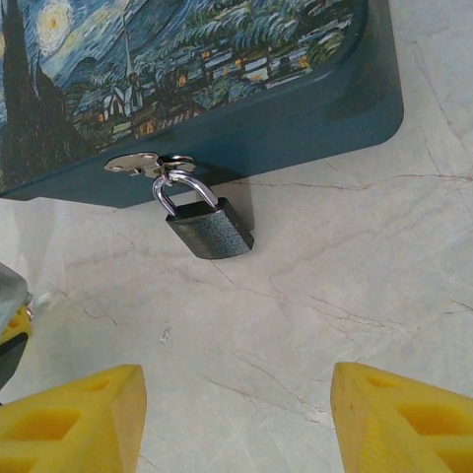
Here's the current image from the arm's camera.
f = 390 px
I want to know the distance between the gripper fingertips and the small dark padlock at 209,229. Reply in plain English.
The fingertips are 8.5 cm from the small dark padlock at 209,229.
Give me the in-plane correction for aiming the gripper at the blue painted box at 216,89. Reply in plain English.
0.6 cm to the left and 6.2 cm up, then it's aligned.
